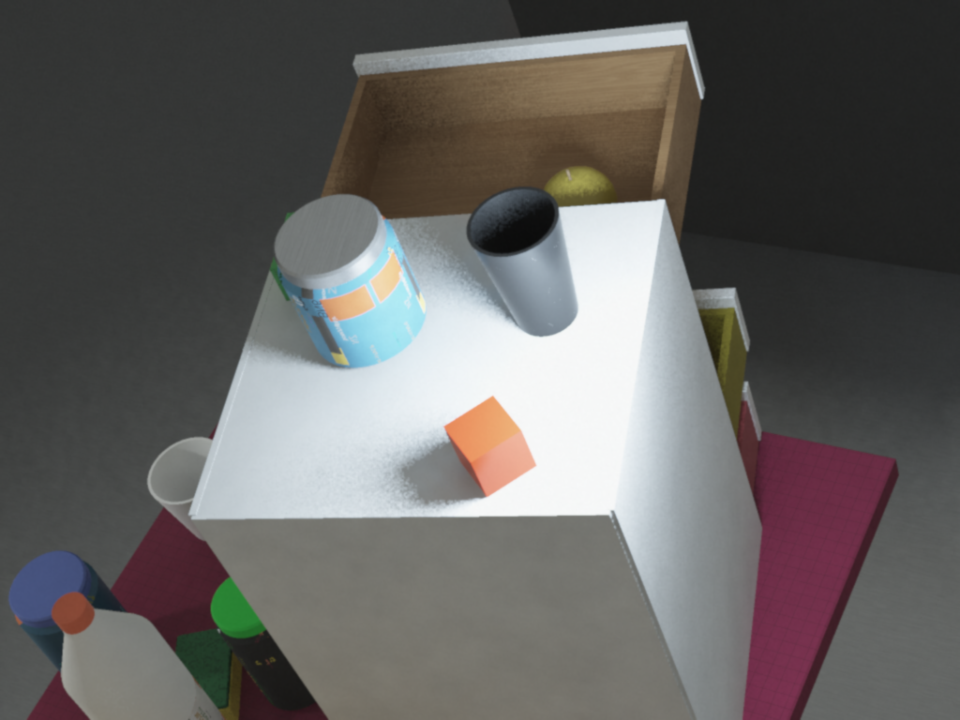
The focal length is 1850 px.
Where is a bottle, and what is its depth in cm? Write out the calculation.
Position in the image: (124, 667)
Opposite edges: (79, 707), (165, 641)
Span in the image = √((165 - 79)² + (707 - 641)²) = 108 px
Physical span ≈ 8.6 cm
Distance = focal length × physical span / span in the image = 1850 × 8.6 / 108 = 147.3 cm
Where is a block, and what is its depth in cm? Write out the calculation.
Position in the image: (490, 445)
Opposite edges: (468, 411), (513, 481)
Span in the image = √((513 - 468)² + (481 - 411)²) = 83 px
Physical span ≈ 5.7 cm
Distance = focal length × physical span / span in the image = 1850 × 5.7 / 83 = 127.0 cm
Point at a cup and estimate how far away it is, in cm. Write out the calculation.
Position in the image: (532, 270)
Opposite edges: (498, 192), (566, 328)
Span in the image = √((566 - 498)² + (328 - 192)²) = 152 px
Physical span ≈ 11.2 cm
Distance = focal length × physical span / span in the image = 1850 × 11.2 / 152 = 136.3 cm
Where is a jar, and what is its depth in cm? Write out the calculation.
Position in the image: (349, 280)
Opposite edges: (310, 202), (388, 358)
Span in the image = √((388 - 310)² + (358 - 202)²) = 174 px
Physical span ≈ 12.7 cm
Distance = focal length × physical span / span in the image = 1850 × 12.7 / 174 = 135.0 cm
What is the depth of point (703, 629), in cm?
147.2
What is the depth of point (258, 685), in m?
1.719
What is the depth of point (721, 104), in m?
2.863
